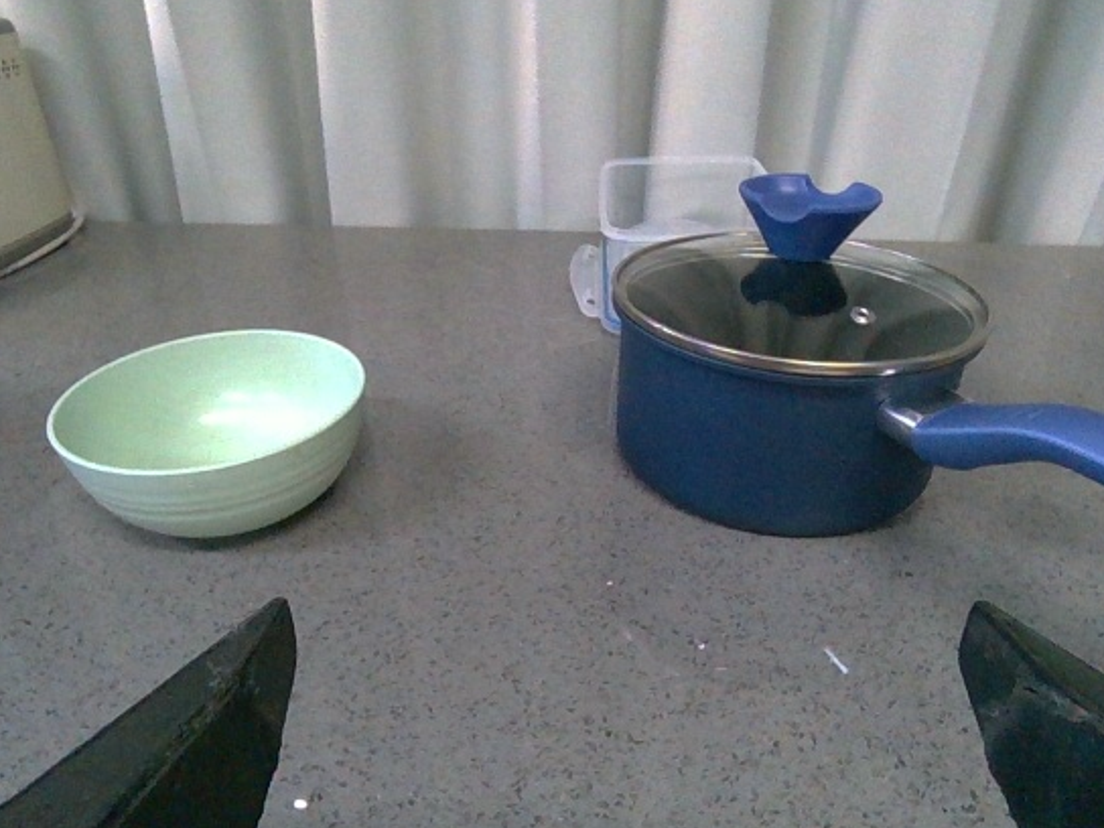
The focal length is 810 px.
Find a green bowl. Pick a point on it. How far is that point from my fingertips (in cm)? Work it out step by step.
Where the fingertips would meet: pixel (610, 621), depth ≈ 10.0 cm
Green bowl: pixel (210, 435), depth ≈ 42.0 cm
Ahead = object depth - fingertip depth = 42.0 - 10.0 = 32.0 cm
Right of the fingertips ≈ -18.4 cm
Down from the fingertips ≈ -2.5 cm
Total distance = sqrt(ahead^2 + right^2 + down^2) = sqrt(32.0^2 + (-18.4)^2 + (-2.5)^2) = 37.0 cm
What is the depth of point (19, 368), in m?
0.520
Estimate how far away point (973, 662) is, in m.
0.098
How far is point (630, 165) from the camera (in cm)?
71.0
